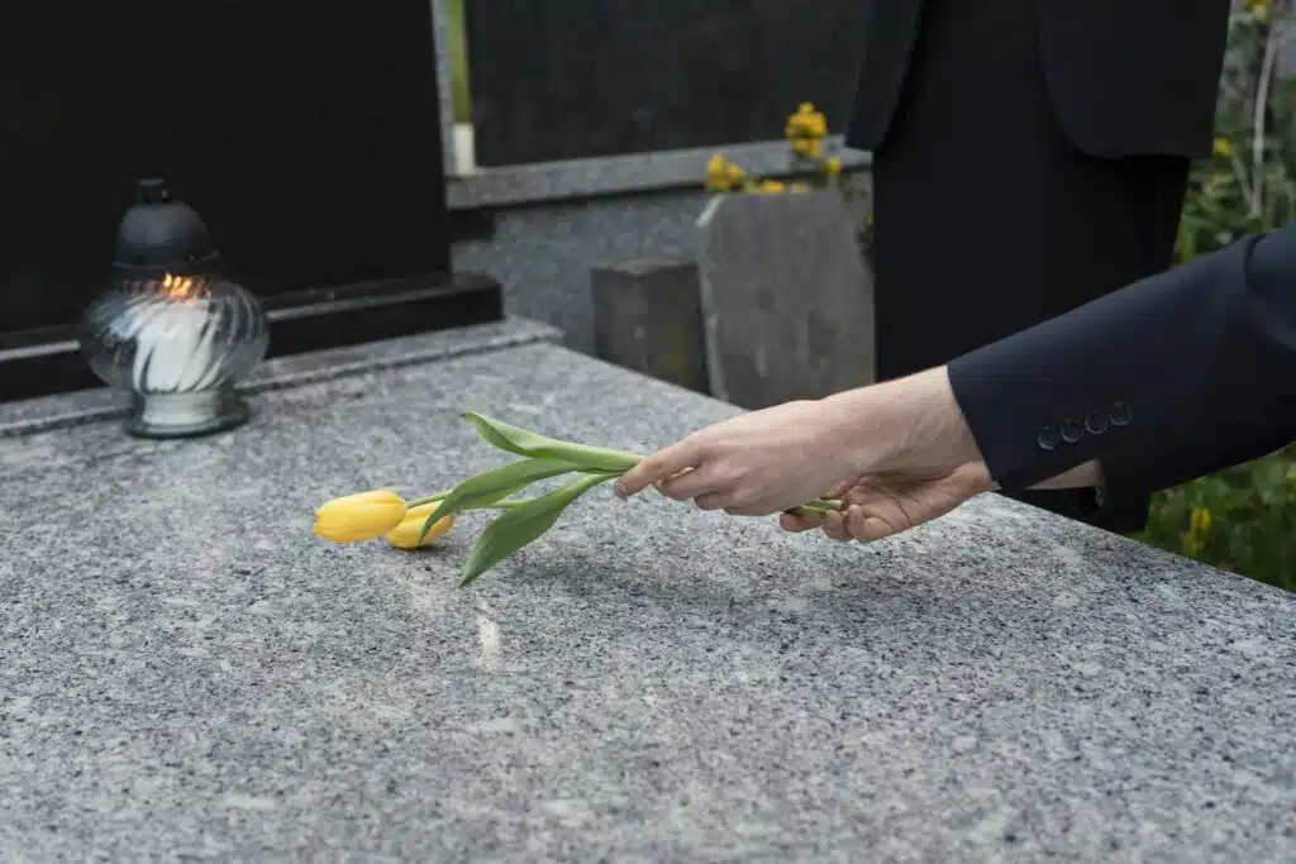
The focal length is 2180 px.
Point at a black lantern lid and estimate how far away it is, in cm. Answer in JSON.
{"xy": [161, 235], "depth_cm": 172.9}
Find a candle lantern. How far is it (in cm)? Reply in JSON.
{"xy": [172, 323], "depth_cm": 176.3}
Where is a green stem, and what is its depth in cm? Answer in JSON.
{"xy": [510, 504], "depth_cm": 143.3}
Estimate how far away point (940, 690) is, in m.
1.27
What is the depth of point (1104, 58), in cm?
176.9
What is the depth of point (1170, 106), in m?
1.78
